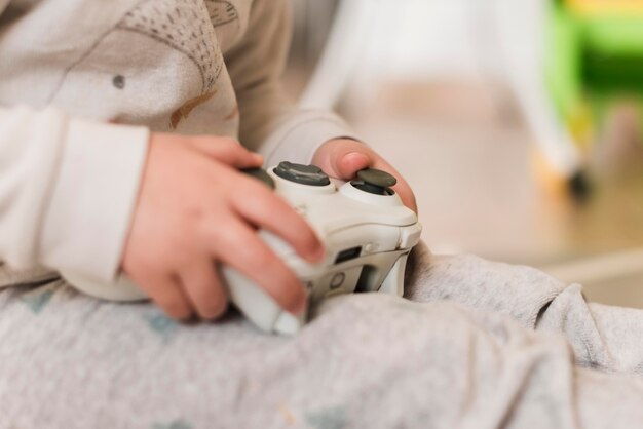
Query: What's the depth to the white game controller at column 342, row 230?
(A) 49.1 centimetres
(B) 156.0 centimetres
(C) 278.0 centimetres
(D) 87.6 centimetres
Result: (A) 49.1 centimetres
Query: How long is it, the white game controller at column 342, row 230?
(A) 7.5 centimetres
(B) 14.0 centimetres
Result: (B) 14.0 centimetres
